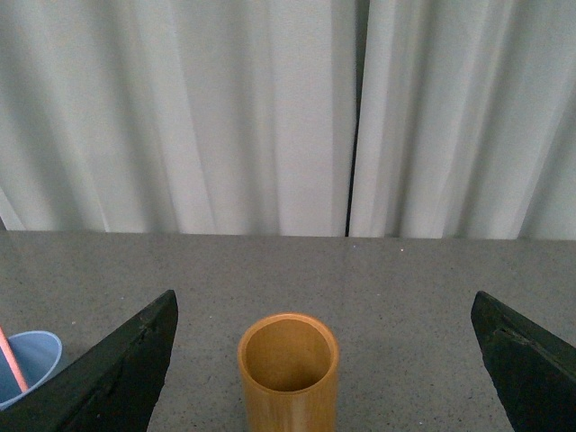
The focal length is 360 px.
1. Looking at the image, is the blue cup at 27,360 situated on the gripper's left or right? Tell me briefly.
To bring the tool in line with the blue cup at 27,360, nudge it left.
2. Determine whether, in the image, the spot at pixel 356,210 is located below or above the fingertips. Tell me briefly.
In the image, the spot at pixel 356,210 is above the fingertips.
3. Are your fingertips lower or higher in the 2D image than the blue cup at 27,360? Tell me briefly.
The fingertips are higher in the 2D image.
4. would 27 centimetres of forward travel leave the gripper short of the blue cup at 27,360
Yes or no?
No
